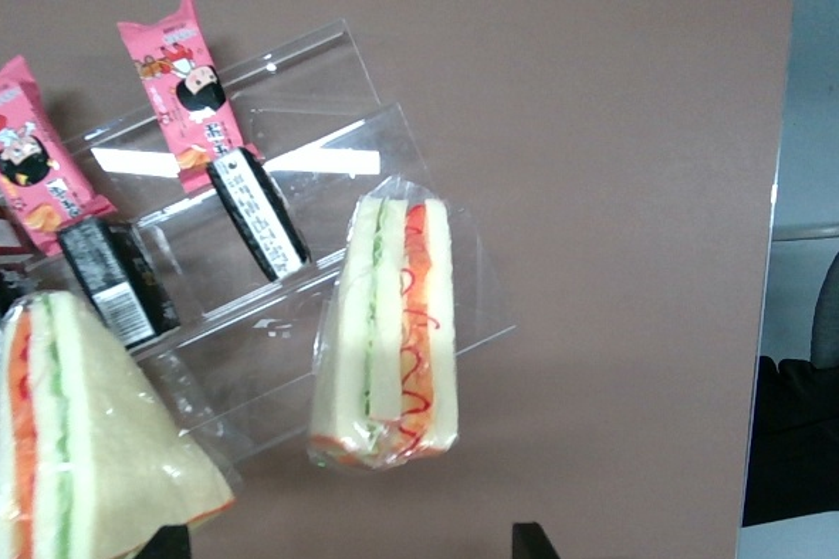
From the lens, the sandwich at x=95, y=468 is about 0.23 metres away.
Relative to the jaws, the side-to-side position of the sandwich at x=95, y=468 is 0.11 metres to the left.
